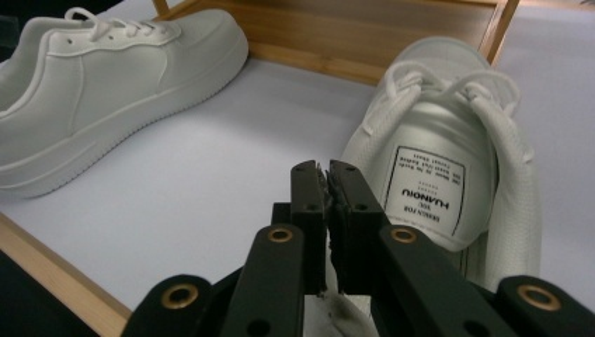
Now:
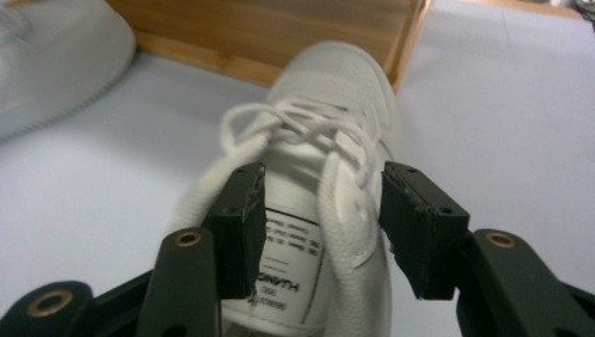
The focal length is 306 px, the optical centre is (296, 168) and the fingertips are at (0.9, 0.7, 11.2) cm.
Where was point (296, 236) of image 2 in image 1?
[441, 169]
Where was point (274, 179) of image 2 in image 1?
[415, 129]
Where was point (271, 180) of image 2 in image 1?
[413, 130]
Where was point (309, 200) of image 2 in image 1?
[445, 144]
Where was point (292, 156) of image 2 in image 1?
[425, 114]
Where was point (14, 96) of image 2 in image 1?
[168, 85]
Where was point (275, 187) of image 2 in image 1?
[417, 134]
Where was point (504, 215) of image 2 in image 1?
out of view
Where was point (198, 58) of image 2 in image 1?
[302, 60]
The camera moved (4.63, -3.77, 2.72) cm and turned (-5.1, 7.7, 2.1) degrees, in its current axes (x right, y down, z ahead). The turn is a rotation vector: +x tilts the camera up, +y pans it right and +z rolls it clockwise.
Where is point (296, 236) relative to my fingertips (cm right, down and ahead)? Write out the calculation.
Match in image 1: (441, 169)
Lens distortion: small
With the camera's turn undone = (441, 169) rotated by (5.1, -7.7, -2.1) degrees = (393, 138)
Parallax in y = 138 - 236 = -98 px
Pixels from centre = 138 - 168 = -30 px
Depth = (focal length × move down - pixels from centre × move ahead) / parallax = (306 × (-3.77) - (-30) × 2.72) / (-98) = (-1153.62 - (-81.6)) / (-98) = -1072.02 / (-98) = 10.9 cm
Right of the camera = (x - centre x) × depth / focal length = (296 - 296) × 10.9 / 306 = 0.0 cm
Down from the camera = (y - centre y) × depth / focal length = (236 - 168) × 10.9 / 306 = 2.4 cm
Offset = (right, down, depth) - fingertips = (0.0, 2.4, 10.9) - (0.9, 0.7, 11.2) = (-0.9, 1.7, -0.3) cm
Would closing now pinch that exact spot? maybe
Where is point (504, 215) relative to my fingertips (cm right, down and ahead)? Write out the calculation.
Match in image 1: out of view, so can't triangulate
Depth ≈ 20.6 cm
Right of the camera = (x - centre x) × depth / focal length = (504 - 296) × 20.6 / 306 = 14.0 cm
Down from the camera = (y - centre y) × depth / focal length = (215 - 168) × 20.6 / 306 = 3.2 cm
Offset = (right, down, depth) - fingertips = (14.0, 3.2, 20.6) - (0.9, 0.7, 11.2) = (13.1, 2.5, 9.4) cm
Would closing now pinch that exact spot? no
